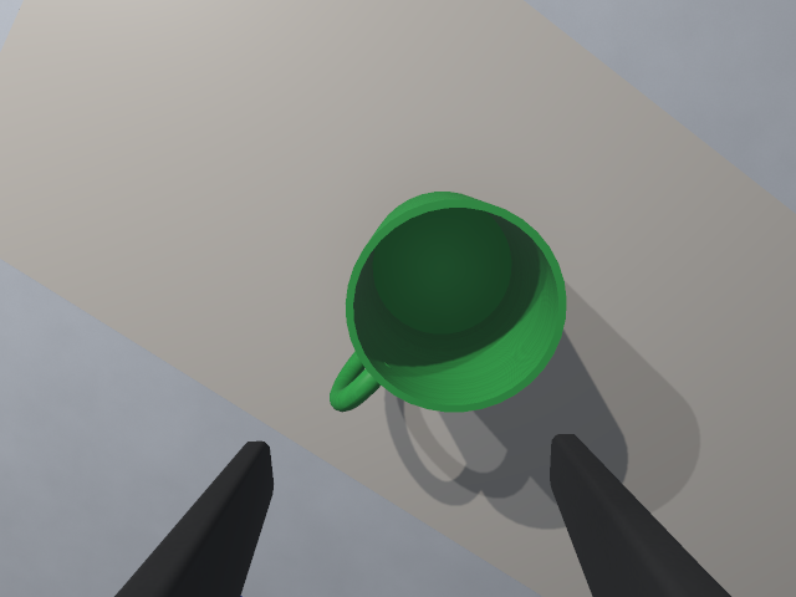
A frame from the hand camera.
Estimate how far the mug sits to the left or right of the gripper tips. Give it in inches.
right 1 inch
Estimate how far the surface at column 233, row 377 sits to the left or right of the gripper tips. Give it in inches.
left 4 inches
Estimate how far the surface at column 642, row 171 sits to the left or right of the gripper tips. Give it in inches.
right 5 inches
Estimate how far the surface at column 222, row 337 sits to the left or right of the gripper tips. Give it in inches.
left 4 inches
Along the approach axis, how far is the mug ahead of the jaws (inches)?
around 6 inches
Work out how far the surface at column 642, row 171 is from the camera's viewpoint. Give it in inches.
around 11 inches
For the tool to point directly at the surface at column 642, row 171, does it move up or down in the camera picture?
up
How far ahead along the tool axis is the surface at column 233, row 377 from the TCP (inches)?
around 6 inches
